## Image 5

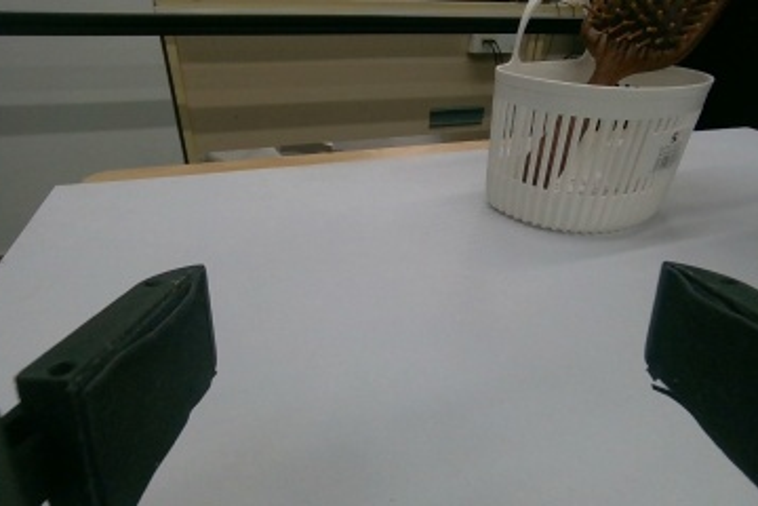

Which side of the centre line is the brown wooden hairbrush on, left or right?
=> right
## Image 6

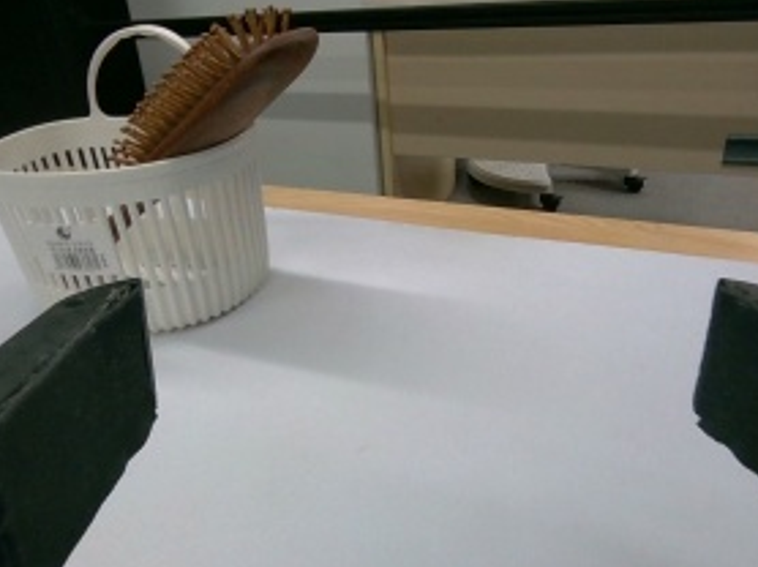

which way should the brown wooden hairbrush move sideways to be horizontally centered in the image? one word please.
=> right
